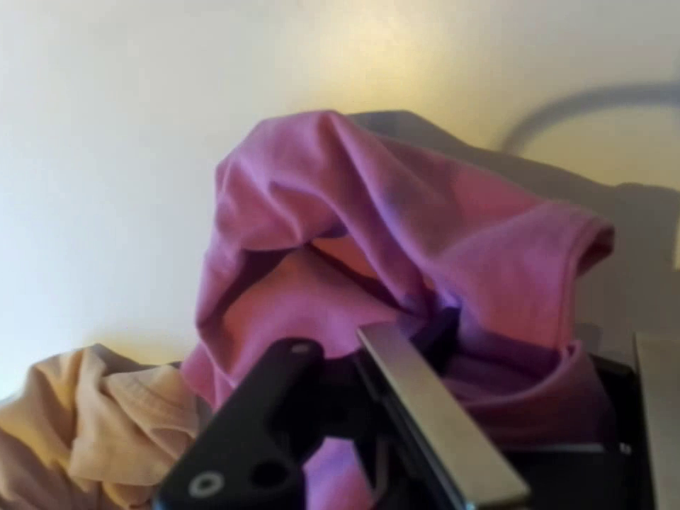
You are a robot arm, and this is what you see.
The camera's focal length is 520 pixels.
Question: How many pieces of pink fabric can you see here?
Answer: There is one piece of pink fabric.

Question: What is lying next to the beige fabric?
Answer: A crumpled pink garment is lying next to the beige fabric.

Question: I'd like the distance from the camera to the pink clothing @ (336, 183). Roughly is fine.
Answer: Roughly 15 centimeters.

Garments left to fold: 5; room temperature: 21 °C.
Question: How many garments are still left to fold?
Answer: There are 5 garments left to fold.

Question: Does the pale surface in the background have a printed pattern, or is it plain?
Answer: The pale surface is plain, with no printed pattern.

